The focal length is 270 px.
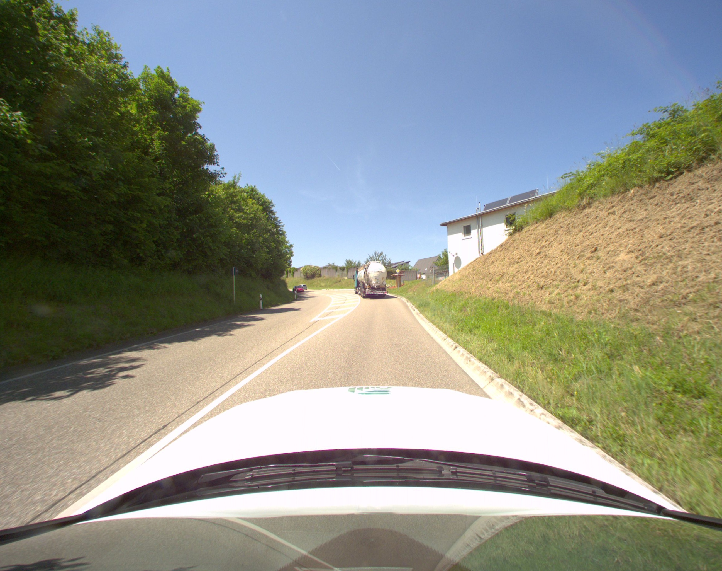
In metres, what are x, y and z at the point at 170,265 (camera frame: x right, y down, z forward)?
(-10.53, -0.96, 14.53)

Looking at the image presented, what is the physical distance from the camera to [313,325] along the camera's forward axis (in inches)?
428

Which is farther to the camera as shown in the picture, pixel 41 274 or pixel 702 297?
pixel 41 274

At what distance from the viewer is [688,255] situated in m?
4.35

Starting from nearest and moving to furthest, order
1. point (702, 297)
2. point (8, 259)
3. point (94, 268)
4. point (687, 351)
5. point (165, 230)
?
1. point (687, 351)
2. point (702, 297)
3. point (8, 259)
4. point (94, 268)
5. point (165, 230)

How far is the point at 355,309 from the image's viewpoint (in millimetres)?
17743

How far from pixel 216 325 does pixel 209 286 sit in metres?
6.90

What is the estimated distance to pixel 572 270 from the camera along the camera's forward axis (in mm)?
6662

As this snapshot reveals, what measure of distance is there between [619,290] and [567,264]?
2201 millimetres

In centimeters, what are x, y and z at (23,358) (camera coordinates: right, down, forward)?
(-727, 156, 574)

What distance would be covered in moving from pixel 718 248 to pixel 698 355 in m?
2.42

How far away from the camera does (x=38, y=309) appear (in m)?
7.12

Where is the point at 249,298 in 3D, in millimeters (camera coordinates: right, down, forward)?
(-9003, 1096, 20934)

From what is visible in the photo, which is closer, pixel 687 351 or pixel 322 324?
pixel 687 351

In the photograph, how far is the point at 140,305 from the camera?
1037 cm

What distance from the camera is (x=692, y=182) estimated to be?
5755 mm

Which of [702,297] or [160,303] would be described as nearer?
[702,297]

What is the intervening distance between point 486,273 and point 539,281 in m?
4.23

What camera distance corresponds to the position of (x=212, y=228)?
57.6 feet

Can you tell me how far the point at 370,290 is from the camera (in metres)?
27.6

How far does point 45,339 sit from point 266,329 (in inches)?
210

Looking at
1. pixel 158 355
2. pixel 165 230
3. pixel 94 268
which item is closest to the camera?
pixel 158 355

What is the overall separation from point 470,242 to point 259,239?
20681 mm
